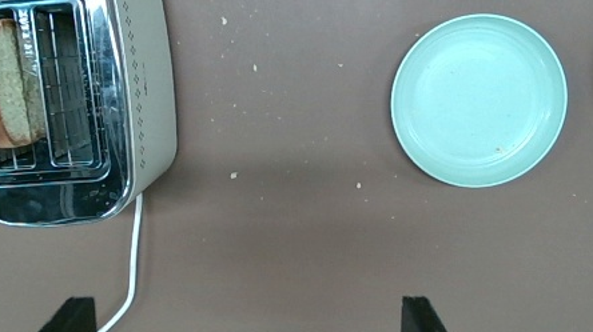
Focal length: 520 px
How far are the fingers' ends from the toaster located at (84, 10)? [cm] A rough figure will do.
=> 34 centimeters
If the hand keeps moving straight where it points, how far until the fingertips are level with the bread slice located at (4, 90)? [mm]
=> 249 millimeters
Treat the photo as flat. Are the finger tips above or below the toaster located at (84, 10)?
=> below
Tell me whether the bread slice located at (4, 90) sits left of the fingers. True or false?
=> true
